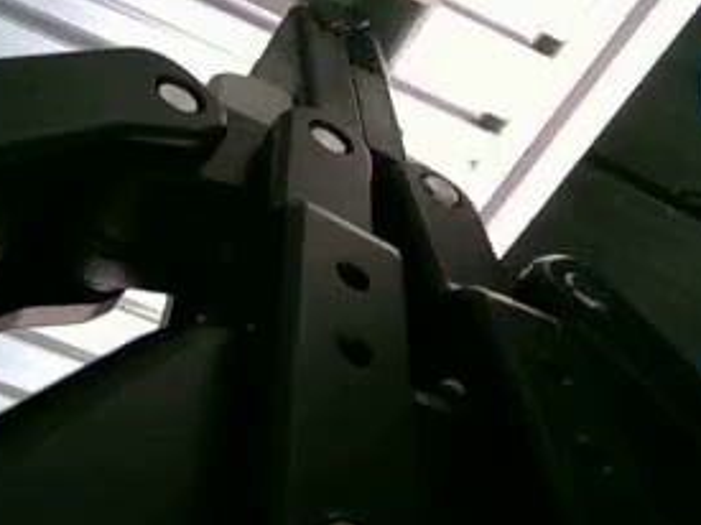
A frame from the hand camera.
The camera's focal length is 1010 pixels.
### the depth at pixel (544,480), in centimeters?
Roughly 8.5 centimeters.

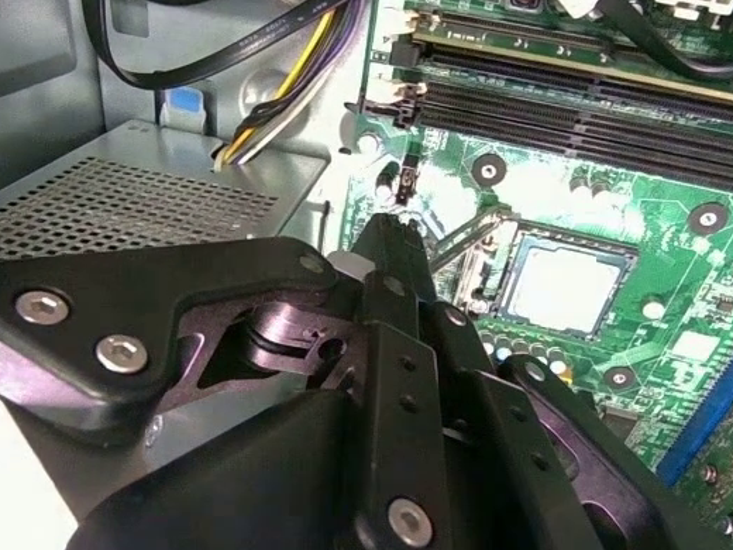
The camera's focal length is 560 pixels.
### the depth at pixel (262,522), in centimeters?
Roughly 6.2 centimeters.

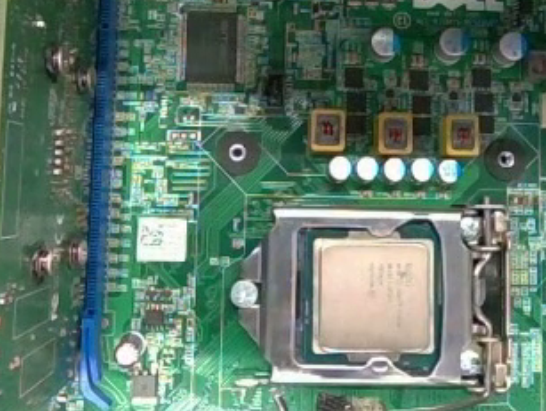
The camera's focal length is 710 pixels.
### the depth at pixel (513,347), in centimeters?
Roughly 19.5 centimeters.

